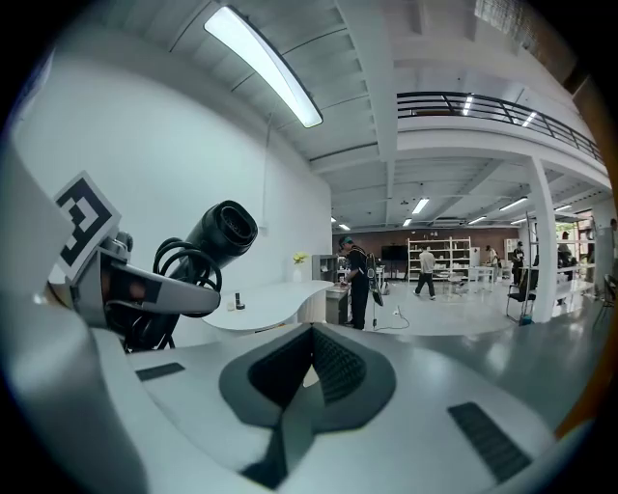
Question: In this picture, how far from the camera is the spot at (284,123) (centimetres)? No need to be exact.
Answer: 140 centimetres.

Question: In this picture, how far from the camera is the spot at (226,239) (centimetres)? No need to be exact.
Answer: 14 centimetres.

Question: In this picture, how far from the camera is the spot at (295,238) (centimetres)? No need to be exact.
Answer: 185 centimetres.

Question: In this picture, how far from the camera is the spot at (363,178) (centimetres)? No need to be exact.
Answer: 271 centimetres.

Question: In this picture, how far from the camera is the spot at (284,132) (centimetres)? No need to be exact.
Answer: 156 centimetres.

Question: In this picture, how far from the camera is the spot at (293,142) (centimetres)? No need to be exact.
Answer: 175 centimetres.

